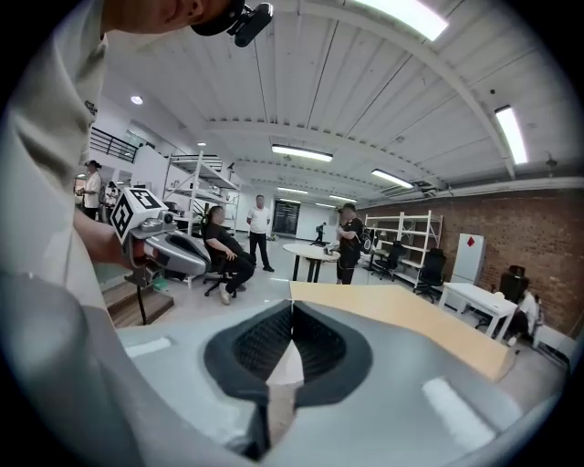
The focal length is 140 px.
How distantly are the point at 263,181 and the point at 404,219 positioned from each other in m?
5.369

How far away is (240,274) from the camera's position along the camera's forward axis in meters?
1.823

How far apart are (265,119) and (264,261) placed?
2.968m

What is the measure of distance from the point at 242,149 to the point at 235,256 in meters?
3.043

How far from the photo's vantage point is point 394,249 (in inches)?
139.75

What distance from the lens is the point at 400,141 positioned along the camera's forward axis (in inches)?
73.43

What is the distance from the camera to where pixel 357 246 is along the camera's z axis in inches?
79.99

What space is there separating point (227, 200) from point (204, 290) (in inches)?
81.03

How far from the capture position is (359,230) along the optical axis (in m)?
2.004

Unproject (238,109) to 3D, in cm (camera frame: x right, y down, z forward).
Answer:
(-93.9, -210.6, 179.7)

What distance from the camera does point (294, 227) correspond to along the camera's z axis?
5.918 metres

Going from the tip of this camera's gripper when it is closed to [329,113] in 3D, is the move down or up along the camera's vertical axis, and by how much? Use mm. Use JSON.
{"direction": "up", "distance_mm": 1925}

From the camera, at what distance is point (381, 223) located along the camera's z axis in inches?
199.82

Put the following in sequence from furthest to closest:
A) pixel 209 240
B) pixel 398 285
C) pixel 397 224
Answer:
pixel 397 224 → pixel 209 240 → pixel 398 285

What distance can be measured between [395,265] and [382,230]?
1.682m

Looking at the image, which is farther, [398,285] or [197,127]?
[197,127]

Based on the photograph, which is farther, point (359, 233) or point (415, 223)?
point (415, 223)

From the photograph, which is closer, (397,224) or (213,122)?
(213,122)

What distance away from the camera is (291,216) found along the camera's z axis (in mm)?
5871

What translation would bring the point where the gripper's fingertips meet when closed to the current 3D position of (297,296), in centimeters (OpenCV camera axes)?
(2.9, 32.8, 65.7)

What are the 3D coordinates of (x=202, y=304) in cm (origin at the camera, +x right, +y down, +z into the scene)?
(-120.4, 95.0, 149.5)

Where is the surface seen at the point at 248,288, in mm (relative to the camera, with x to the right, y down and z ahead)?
(-766, 968, 2196)

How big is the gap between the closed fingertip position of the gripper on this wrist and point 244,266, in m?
1.925

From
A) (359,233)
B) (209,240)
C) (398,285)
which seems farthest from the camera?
(359,233)

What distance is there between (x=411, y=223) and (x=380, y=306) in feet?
15.115

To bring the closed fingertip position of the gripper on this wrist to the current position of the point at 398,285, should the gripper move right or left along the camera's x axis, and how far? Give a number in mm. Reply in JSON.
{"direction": "right", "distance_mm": 977}

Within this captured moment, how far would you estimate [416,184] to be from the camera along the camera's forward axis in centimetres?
312.4
